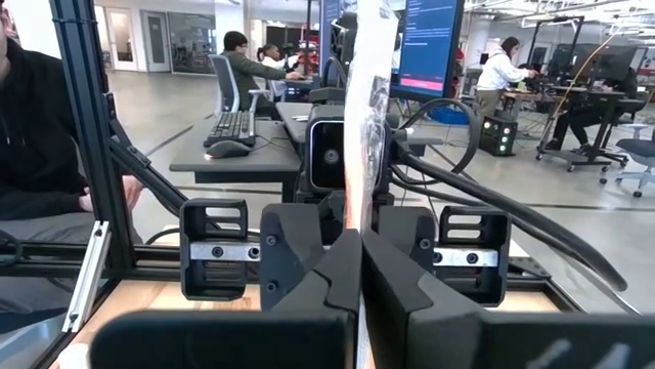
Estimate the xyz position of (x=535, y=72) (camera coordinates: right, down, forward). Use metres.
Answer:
(2.796, -1.515, 4.417)

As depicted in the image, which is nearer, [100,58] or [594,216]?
[100,58]

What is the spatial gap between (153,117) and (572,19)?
5604 mm

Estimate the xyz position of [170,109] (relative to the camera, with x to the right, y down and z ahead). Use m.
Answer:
(-2.206, -1.066, 4.633)

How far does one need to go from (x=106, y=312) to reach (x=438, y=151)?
14.475 feet

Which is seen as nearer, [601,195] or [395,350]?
[395,350]

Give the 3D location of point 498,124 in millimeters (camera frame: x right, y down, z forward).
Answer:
(2341, -828, 4510)

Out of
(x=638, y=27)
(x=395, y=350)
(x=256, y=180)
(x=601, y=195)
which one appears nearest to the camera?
(x=395, y=350)

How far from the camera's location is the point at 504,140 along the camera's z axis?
4454mm

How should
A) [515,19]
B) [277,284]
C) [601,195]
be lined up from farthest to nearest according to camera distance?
[515,19] → [601,195] → [277,284]

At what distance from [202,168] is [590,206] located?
367.6cm

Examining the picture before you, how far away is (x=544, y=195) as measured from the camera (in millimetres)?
3358

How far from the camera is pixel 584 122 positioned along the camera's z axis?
4105mm

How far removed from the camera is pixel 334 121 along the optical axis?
200 mm

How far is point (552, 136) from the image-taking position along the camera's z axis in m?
4.639

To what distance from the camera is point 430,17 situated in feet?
2.555

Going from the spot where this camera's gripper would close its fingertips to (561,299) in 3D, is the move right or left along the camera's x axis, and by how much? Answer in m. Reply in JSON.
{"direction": "right", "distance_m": 0.379}

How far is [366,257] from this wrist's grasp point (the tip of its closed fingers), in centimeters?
2.4

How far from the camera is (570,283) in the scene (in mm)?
2040

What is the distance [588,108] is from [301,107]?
422.5 cm

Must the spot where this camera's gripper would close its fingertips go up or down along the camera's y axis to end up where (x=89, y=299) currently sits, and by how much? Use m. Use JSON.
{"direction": "down", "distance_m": 0.142}

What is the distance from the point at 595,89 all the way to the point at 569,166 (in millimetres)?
944

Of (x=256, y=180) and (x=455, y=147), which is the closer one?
(x=256, y=180)

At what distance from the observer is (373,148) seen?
0.132 metres

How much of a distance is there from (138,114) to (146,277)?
453.9 centimetres

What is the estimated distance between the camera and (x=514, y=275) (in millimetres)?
600

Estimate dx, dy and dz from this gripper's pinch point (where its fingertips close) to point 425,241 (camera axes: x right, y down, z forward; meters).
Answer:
(0.040, 0.011, 0.063)
